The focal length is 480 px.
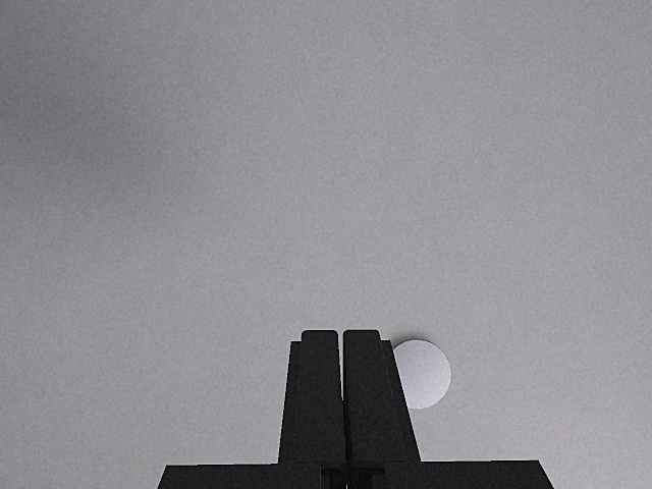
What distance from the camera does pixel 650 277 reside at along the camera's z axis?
16.0cm

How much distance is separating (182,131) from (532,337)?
0.13m

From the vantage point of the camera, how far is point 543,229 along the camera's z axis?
15.8 cm

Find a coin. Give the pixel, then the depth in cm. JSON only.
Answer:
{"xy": [422, 372], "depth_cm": 15.4}

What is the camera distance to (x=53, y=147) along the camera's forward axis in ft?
0.50

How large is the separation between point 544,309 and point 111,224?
0.470 ft

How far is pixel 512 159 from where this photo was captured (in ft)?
0.52

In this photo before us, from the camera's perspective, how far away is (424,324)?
15.6cm

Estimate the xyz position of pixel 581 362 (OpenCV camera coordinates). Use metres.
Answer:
(0.085, 0.039, 0.158)

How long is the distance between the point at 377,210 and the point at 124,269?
0.08m

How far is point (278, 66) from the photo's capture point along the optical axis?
0.508 ft

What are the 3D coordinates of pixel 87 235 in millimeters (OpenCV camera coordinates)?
(-76, -3, 152)

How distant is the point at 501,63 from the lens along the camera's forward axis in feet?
0.52

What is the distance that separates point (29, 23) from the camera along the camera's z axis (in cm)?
15.2

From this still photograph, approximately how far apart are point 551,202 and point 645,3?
7.5cm
